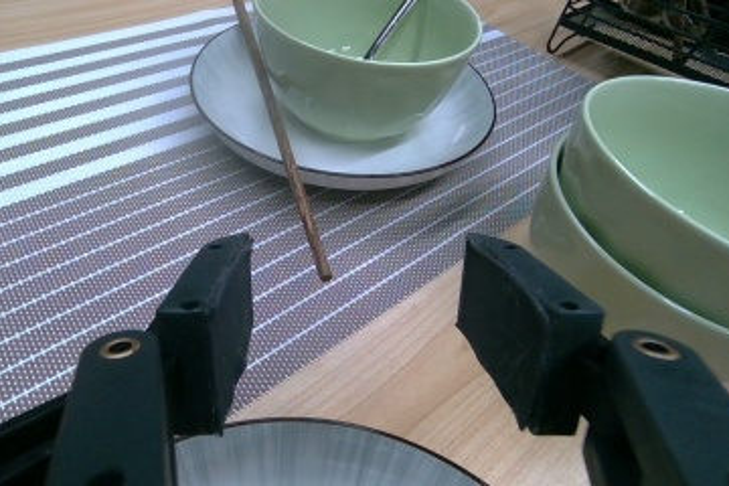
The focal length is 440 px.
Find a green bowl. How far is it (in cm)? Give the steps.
Location: (357, 98)
Edge pixels: (268, 69), (462, 69)
Apparent size = 462 - 268 = 194 px
True size ≈ 11.1 cm
Depth = focal length * true size / apparent size = 440 * 11.1 / 194 = 25.2 cm
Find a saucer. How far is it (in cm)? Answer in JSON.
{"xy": [397, 160], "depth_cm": 27.4}
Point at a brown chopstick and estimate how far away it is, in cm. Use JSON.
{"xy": [320, 262], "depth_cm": 22.8}
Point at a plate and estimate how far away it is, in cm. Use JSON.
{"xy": [276, 450], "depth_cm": 14.0}
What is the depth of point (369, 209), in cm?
25.8
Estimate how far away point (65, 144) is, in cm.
25.3
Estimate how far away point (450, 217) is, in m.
0.259
